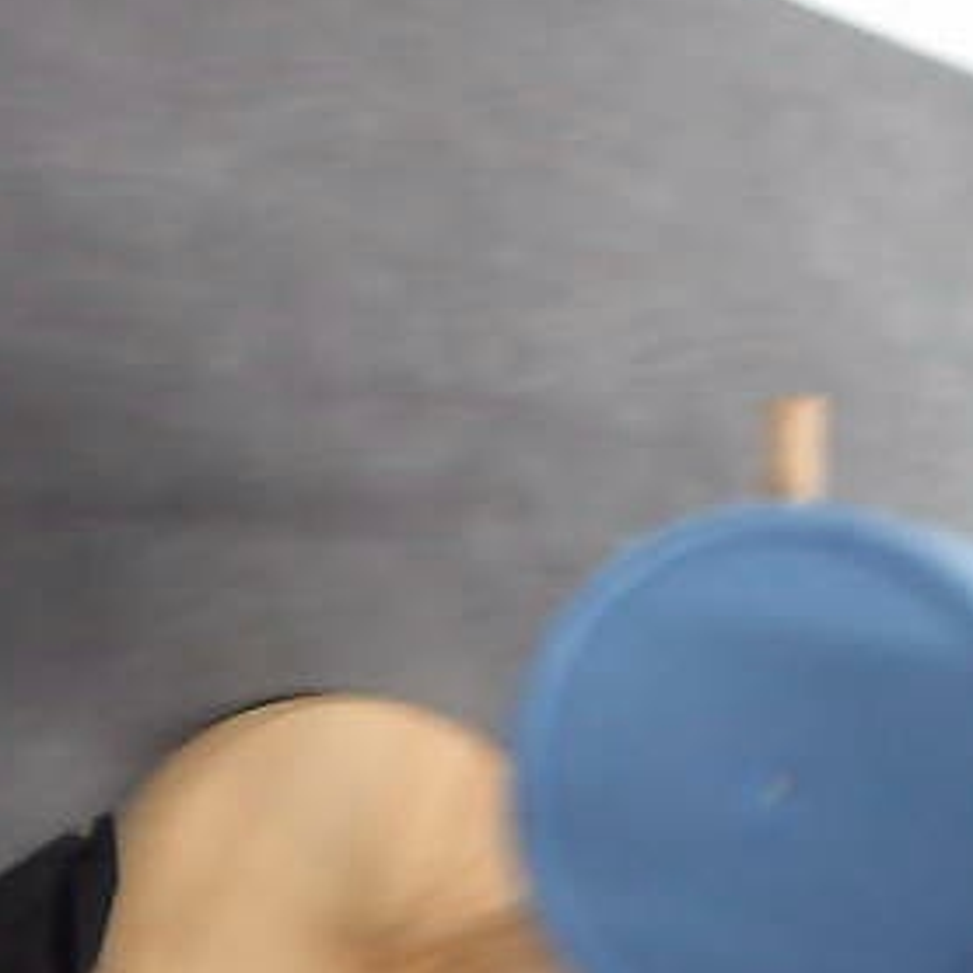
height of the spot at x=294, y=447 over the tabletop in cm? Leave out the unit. 0.0
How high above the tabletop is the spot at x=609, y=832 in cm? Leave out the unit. 22.1
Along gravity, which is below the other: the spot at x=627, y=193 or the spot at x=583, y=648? spot at x=627, y=193
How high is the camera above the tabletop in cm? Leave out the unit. 33.8
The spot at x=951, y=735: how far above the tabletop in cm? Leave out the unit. 25.4
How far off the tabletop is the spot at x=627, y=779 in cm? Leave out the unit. 22.3
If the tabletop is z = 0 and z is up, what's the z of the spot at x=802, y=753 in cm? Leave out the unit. 24.1
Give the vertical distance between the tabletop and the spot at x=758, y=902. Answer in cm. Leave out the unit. 23.4
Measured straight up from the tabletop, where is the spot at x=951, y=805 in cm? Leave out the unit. 25.3
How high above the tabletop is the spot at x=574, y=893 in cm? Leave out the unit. 21.5
